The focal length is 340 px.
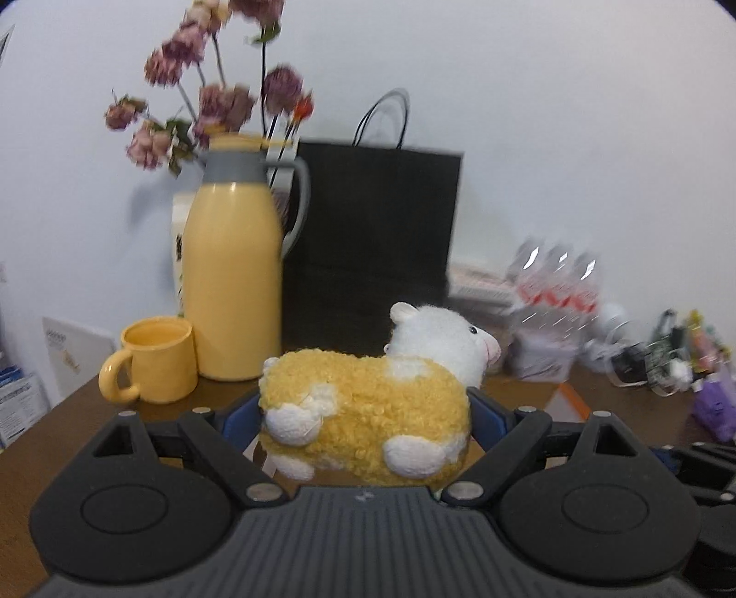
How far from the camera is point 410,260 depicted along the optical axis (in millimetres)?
500

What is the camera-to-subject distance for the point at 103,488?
0.05m

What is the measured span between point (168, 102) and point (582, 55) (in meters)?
0.87

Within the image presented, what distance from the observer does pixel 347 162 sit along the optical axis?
0.48 meters

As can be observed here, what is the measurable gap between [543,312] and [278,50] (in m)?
0.70

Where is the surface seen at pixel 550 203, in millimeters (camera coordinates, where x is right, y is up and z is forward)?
(341, 192, 546)

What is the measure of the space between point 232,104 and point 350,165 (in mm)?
197

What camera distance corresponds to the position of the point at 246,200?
38.2 centimetres

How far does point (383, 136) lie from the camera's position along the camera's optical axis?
1.806 ft

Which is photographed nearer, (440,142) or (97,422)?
(97,422)

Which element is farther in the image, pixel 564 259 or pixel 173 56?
pixel 564 259

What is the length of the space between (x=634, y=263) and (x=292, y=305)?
26.82 inches

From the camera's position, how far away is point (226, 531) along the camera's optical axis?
0.152ft

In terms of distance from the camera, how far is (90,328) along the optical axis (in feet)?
2.54

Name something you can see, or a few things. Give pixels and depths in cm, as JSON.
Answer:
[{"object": "yellow mug", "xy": [156, 363], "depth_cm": 33.6}, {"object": "yellow thermos jug", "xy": [234, 276], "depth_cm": 39.0}]

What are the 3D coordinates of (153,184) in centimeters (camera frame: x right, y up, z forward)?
(-47.2, 27.5, 62.6)

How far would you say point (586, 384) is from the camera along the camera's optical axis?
0.51 meters

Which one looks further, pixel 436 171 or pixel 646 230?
pixel 646 230
